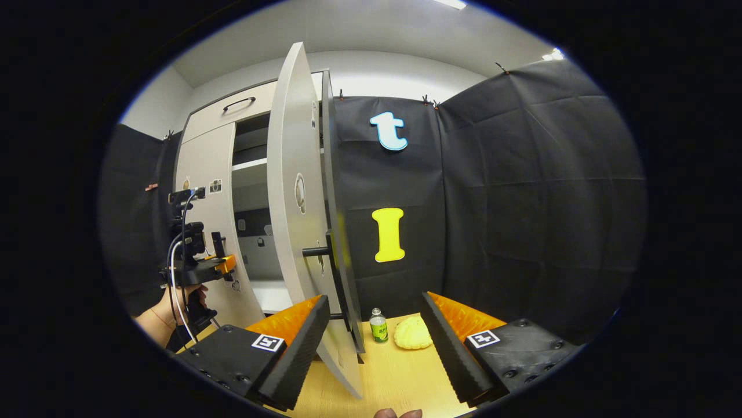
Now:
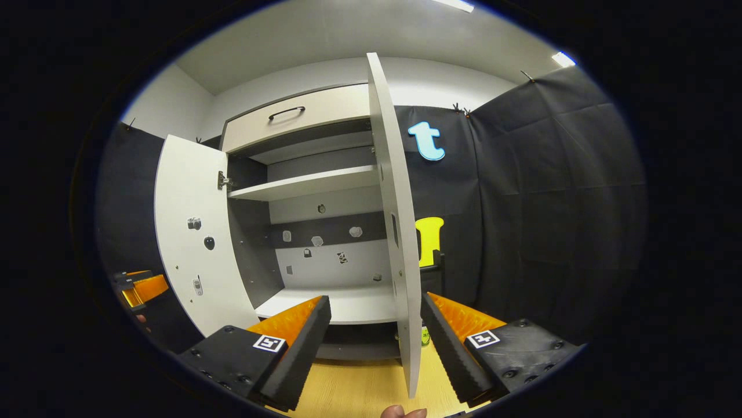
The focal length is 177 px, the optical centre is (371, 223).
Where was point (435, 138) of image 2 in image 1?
[398, 128]
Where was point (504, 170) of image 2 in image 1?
[472, 161]
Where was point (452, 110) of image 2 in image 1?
[420, 101]
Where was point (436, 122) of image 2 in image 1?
[401, 113]
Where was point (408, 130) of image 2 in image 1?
[370, 120]
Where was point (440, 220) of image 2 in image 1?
[400, 212]
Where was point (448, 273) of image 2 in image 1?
[410, 268]
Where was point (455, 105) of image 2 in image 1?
[424, 97]
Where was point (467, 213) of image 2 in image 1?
[429, 205]
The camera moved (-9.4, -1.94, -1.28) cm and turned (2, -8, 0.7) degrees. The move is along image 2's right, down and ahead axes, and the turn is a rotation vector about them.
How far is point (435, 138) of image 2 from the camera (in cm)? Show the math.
Match in image 1: (398, 128)
Lens distortion: too large to triangulate
Estimated depth ~ 73.2 cm
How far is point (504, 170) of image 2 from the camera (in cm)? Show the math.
Match in image 1: (472, 161)
Lens distortion: too large to triangulate
Estimated depth ~ 62.4 cm
